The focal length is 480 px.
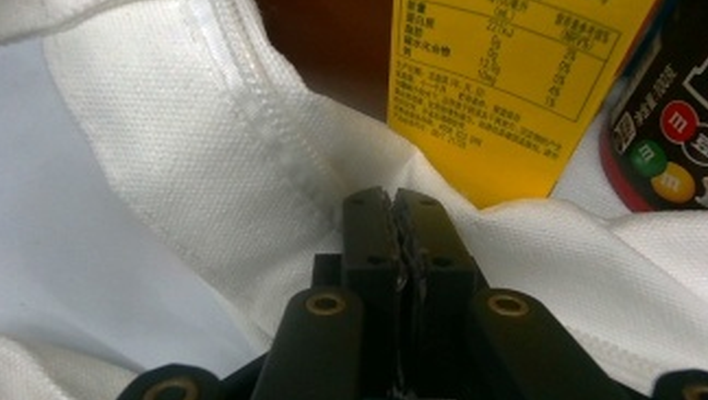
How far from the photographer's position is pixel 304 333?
61 millimetres

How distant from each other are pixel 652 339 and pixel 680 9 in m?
0.07

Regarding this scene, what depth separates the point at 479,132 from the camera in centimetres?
10.7

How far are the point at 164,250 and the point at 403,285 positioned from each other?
2.88 inches

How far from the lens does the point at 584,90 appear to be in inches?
3.43

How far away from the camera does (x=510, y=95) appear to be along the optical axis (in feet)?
0.31

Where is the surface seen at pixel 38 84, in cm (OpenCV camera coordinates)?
(-11.0, -4.0, 16.1)

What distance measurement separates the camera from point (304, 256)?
0.10 meters

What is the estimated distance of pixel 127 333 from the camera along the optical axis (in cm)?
11.1

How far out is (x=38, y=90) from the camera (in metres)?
0.16

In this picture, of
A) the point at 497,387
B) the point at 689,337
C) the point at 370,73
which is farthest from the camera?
the point at 370,73

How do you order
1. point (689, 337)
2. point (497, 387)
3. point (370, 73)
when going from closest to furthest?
point (497, 387) < point (689, 337) < point (370, 73)

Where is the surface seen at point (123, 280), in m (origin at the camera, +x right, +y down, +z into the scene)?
(-0.059, 0.021, 0.118)

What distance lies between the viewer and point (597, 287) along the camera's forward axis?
0.295 ft

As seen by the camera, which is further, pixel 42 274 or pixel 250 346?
pixel 42 274

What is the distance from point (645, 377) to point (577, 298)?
0.02m

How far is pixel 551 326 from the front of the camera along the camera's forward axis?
63 mm

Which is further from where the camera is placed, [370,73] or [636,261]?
[370,73]

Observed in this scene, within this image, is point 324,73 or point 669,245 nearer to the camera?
point 669,245

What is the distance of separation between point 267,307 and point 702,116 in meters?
0.10

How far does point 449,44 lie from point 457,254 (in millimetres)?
44

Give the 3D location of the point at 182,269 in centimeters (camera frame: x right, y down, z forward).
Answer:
(-4.4, 1.8, 11.9)

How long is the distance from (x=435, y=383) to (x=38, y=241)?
113 millimetres
